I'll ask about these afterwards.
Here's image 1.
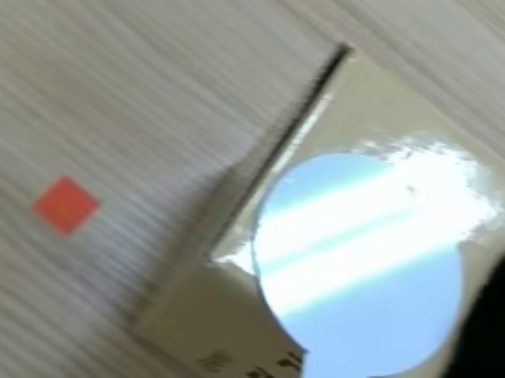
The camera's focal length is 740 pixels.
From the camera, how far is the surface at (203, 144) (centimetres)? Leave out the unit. 33.1
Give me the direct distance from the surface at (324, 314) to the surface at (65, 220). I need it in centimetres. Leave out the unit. 13.6
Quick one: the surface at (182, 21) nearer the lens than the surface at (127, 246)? no
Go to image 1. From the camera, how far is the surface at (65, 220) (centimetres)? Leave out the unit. 30.1
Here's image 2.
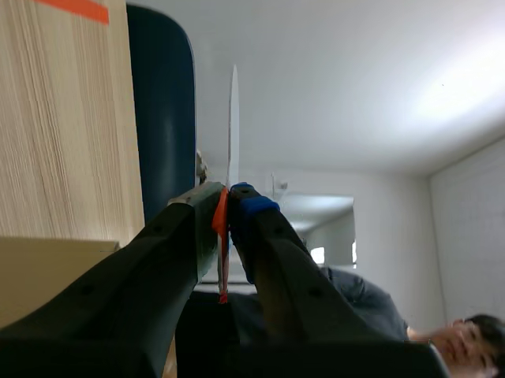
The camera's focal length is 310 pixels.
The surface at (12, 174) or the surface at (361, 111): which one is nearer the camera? surface at (12, 174)
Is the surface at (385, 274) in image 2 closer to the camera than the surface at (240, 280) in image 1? no
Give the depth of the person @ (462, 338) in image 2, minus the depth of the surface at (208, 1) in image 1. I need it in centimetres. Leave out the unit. 48.7
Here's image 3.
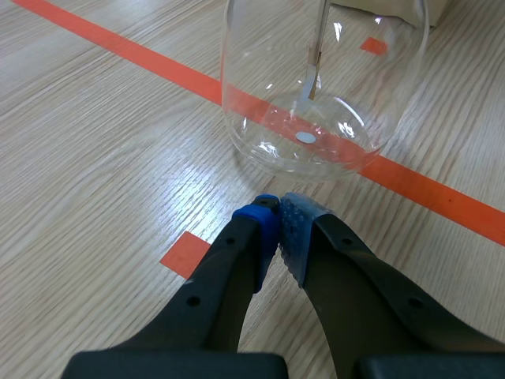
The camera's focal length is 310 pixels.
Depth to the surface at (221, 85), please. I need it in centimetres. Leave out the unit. 21.1
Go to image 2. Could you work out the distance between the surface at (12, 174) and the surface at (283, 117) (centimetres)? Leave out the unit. 171.4
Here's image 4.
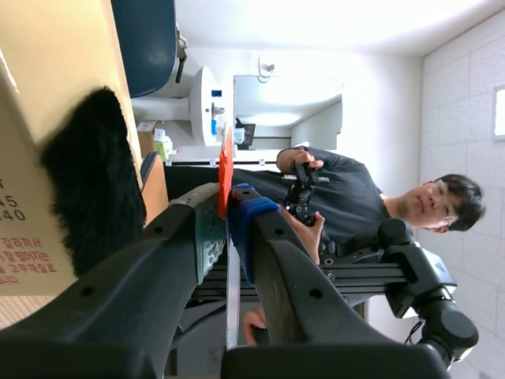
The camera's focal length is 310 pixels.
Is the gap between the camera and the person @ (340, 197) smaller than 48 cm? no
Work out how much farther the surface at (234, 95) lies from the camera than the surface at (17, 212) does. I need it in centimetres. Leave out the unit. 247.8
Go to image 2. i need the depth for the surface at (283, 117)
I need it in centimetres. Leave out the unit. 186.1
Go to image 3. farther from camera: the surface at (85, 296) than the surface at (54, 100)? no
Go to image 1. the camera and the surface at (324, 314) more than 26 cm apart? no
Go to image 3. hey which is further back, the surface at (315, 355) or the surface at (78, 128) surface at (78, 128)
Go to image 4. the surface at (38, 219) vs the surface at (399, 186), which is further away surface at (399, 186)
